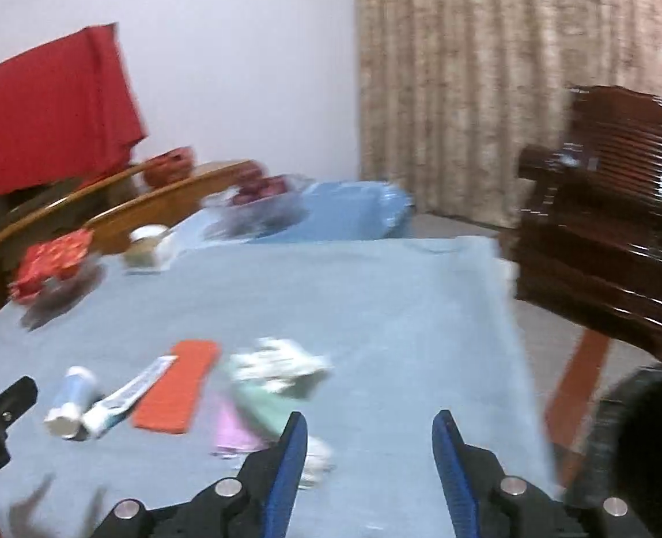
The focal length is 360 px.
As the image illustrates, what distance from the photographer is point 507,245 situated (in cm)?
184.3

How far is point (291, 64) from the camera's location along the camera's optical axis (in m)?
2.093

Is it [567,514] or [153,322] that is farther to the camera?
[153,322]

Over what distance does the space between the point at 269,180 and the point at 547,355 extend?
39.94 inches

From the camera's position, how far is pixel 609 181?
4.262 feet

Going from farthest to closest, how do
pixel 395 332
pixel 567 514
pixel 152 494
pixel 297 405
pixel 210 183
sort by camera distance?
pixel 210 183, pixel 395 332, pixel 297 405, pixel 152 494, pixel 567 514

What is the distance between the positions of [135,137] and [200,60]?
2.502 ft

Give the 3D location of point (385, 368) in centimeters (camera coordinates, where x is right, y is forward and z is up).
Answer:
(5.5, 34.3, -10.0)

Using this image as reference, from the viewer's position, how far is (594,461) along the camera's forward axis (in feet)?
0.572

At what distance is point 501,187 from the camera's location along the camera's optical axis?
6.705 feet

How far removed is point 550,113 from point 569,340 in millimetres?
1363

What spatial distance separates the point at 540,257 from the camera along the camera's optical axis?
119.2cm

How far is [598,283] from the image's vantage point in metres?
1.016

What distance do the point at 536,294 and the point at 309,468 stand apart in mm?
1355

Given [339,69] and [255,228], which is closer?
[255,228]

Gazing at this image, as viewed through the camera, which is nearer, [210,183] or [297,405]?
[297,405]

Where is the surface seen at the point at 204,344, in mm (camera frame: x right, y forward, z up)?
(-154, 402, -85)

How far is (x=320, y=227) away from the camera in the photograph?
792mm

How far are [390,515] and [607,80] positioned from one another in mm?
2111

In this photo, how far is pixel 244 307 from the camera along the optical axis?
1.621 ft

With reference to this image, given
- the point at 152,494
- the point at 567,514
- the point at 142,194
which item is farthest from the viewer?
the point at 142,194

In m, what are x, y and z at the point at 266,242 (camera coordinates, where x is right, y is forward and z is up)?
(-0.136, 0.738, 0.057)

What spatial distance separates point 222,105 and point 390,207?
1391 mm
